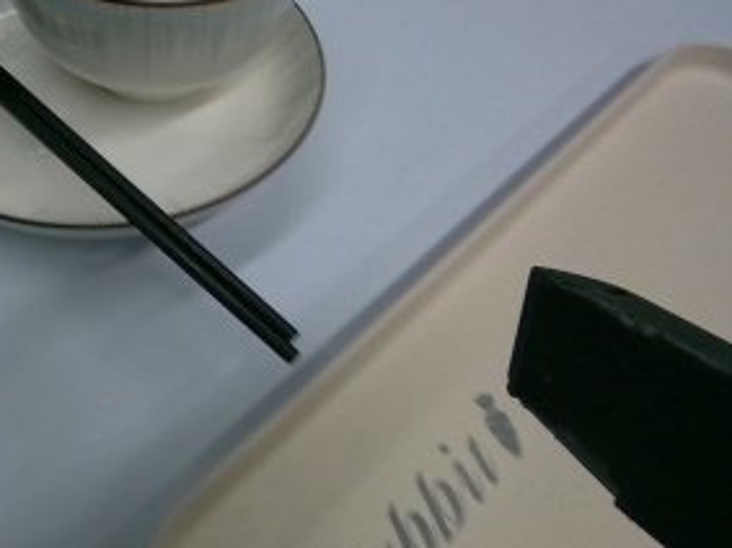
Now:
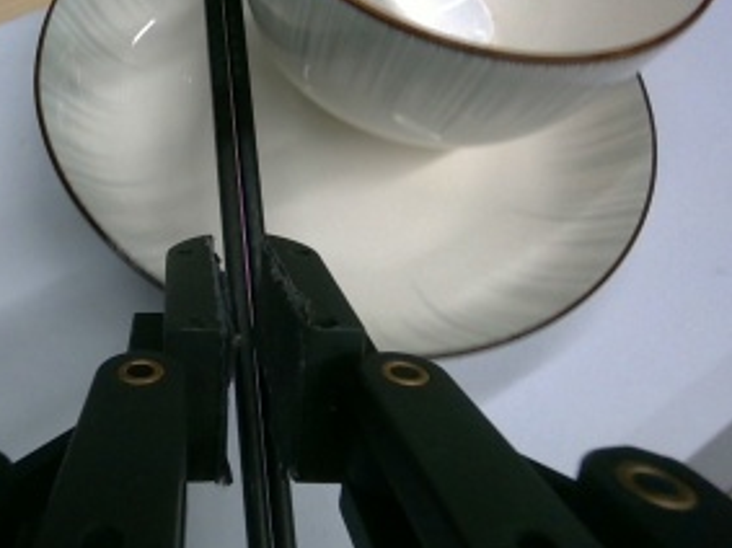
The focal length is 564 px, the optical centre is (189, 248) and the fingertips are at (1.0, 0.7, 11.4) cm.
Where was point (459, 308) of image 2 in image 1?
[195, 204]
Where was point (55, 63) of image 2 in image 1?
out of view
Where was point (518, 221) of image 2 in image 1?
[247, 146]
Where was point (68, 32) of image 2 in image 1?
out of view
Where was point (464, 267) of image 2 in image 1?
[206, 180]
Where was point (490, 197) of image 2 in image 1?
[228, 134]
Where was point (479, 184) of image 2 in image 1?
[221, 127]
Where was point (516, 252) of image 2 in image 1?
[243, 164]
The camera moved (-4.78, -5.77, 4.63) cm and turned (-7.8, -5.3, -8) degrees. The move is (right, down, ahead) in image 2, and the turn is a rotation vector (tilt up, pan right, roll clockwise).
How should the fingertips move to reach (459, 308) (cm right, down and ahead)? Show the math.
Match in image 1: (195, 204)
Lens distortion: small
Without the rotation = (195, 204) rotated by (7.8, 5.3, 8) degrees = (260, 130)
Disparity in x = 260 - 459 = -199 px
Pixels from centre = 260 - 189 = 71 px
Depth = (focal length · move right - pixels from centre · move ahead) / disparity = (564 · (-4.78) - 71 · 4.63) / (-199) = (-2695.92 - 328.73) / (-199) = -3024.65 / (-199) = 15.2 cm
Right of the camera = (x - centre x) · depth / focal length = (459 - 189) · 15.2 / 564 = 7.3 cm
Down from the camera = (y - centre y) · depth / focal length = (308 - 248) · 15.2 / 564 = 1.6 cm
From the fingertips = (right, down, depth) - fingertips = (7.3, 1.6, 15.2) - (1.0, 0.7, 11.4) = (6.3, 0.9, 3.8) cm
Would the fingertips close on that exact spot? no
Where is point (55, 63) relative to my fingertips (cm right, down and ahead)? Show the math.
Match in image 1: out of view, so can't triangulate
Depth ≈ 16.4 cm
Right of the camera = (x - centre x) · depth / focal length = (55 - 189) · 16.4 / 564 = -3.9 cm
Down from the camera = (y - centre y) · depth / focal length = (63 - 248) · 16.4 / 564 = -5.4 cm
From the fingertips = (right, down, depth) - fingertips = (-3.9, -5.4, 16.4) - (1.0, 0.7, 11.4) = (-4.9, -6.1, 5.0) cm
Would the fingertips close on that exact spot? no
